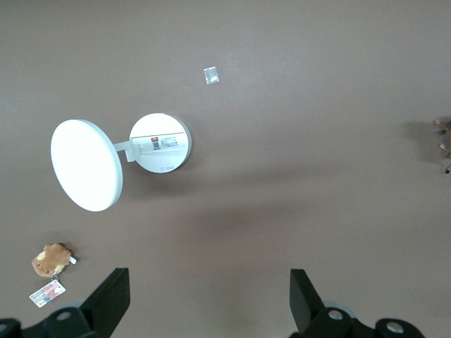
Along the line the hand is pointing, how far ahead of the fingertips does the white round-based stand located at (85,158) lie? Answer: About 17.4 centimeters.
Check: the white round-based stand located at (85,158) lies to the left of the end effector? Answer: Yep.
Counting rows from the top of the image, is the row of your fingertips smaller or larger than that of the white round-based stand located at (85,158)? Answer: Larger.
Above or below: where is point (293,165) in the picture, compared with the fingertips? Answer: Above.
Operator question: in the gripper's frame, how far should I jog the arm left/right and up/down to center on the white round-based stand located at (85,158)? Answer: 16.4 centimeters to the left / 6.3 centimeters up.
